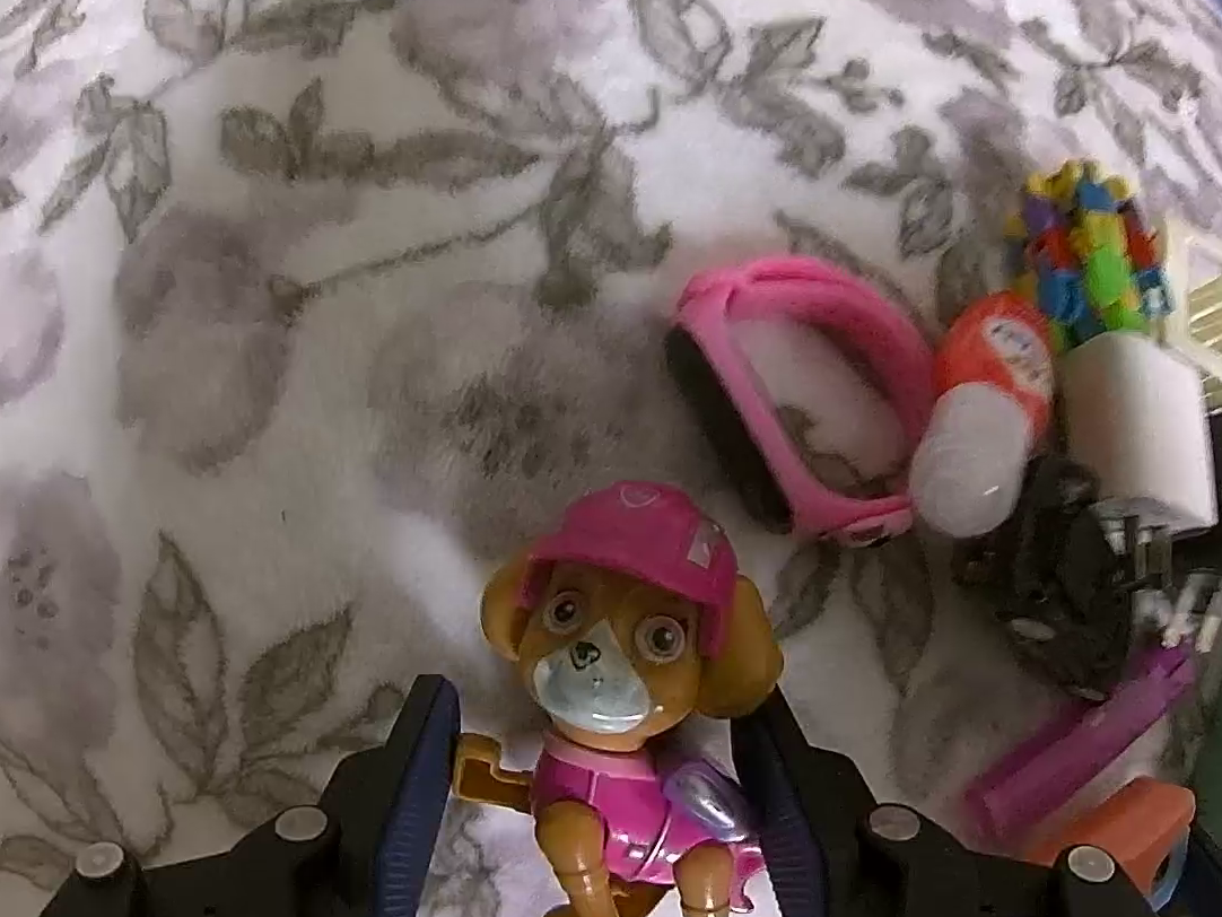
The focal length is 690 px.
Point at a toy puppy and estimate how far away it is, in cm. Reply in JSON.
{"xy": [626, 623], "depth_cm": 9.4}
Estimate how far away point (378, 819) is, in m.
0.078
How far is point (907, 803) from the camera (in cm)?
13.4
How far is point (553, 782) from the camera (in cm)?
10.3
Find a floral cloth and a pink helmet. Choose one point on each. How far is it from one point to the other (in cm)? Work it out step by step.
Floral cloth: pixel (225, 230), depth ≈ 13.4 cm
Pink helmet: pixel (645, 531), depth ≈ 9.5 cm
Difference in the image plane ≈ 11.3 cm
Depth difference = 13.4 − 9.5 = 3.9 cm
Distance = √(difference in the image plane² + depth difference²) = √(11.3² + 3.9²) = 12.0 cm
